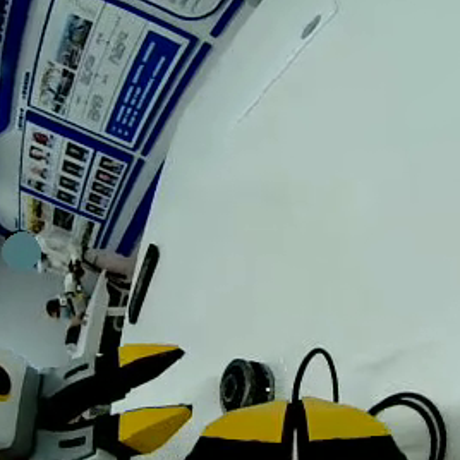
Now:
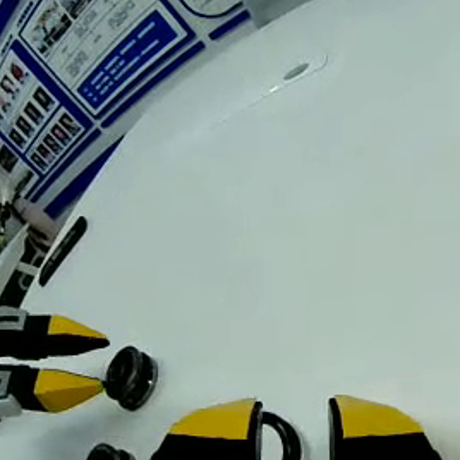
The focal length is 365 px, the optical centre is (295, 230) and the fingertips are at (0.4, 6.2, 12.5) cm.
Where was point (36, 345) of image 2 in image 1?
[114, 386]
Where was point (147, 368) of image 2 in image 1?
[260, 376]
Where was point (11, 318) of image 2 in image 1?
[82, 367]
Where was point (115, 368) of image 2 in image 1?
[228, 386]
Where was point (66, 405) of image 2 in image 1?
[160, 442]
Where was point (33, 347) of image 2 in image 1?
[111, 390]
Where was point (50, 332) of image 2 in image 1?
[121, 364]
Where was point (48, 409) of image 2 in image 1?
[143, 451]
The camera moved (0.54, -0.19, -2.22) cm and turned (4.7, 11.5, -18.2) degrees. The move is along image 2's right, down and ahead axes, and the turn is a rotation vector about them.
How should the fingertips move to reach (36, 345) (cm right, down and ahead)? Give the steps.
In image 1: (114, 386)
Lens distortion: too large to triangulate
Depth ≈ 20.4 cm
Right of the camera ≈ -18.6 cm
Down from the camera ≈ 8.3 cm
Offset = (right, down, depth) - fingertips = (-18.6, 8.3, 20.4) - (0.4, 6.2, 12.5) = (-19.0, 2.1, 7.9) cm
Would the fingertips close on that exact spot? no
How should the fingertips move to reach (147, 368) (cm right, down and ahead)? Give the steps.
In image 1: (260, 376)
Lens distortion: too large to triangulate
Depth ≈ 21.9 cm
Right of the camera ≈ -10.0 cm
Down from the camera ≈ 9.3 cm
Offset = (right, down, depth) - fingertips = (-10.0, 9.3, 21.9) - (0.4, 6.2, 12.5) = (-10.4, 3.1, 9.4) cm
Would the fingertips close on that exact spot? no
